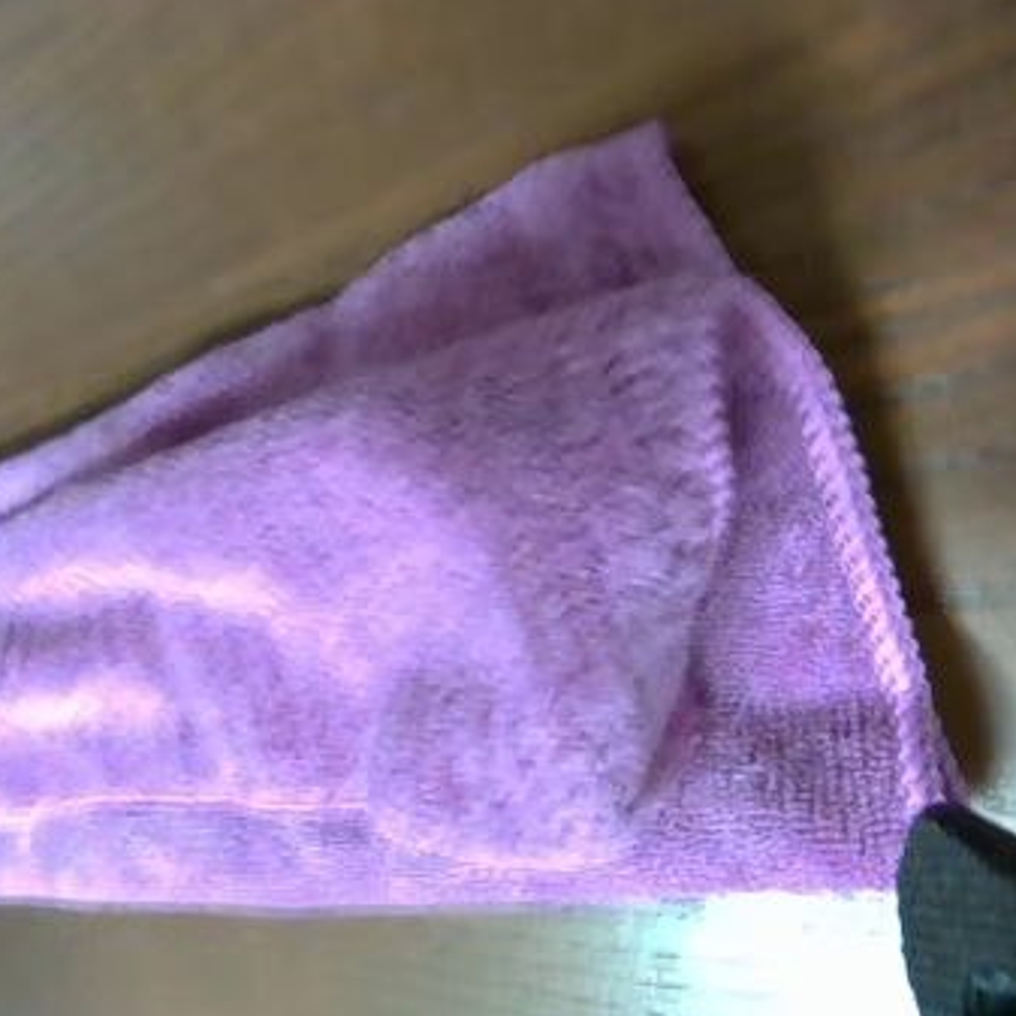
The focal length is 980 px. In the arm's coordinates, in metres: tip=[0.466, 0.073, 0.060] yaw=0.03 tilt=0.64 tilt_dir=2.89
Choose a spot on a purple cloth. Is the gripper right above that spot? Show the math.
Purple cloth: at (411, 625)
Spot straight below the gripper: (579, 741)
Offset right in the picture: about -0.032 m
Offset up in the picture: about 0.006 m
Picture right, in the arm's axes = (cos(yaw), sin(yaw)) = (cos(0.03), sin(0.03)) = (1.000, 0.030)
Picture up, in the arm's axes = (-sin(yaw), cos(yaw)) = (-0.030, 1.000)
Move = offset right * picture right + offset up * picture up = -0.032 * (1.000, 0.030) + 0.006 * (-0.030, 1.000) = (-0.032, 0.005) m
Target = tip + move = (0.466, 0.073) + (-0.032, 0.005) = (0.434, 0.078) m
Length of the move = sqrt((-0.032)^2 + 0.005^2) = 0.032 m
Lined up (within 0.02 m)? 0.032 >= 0.02, so no
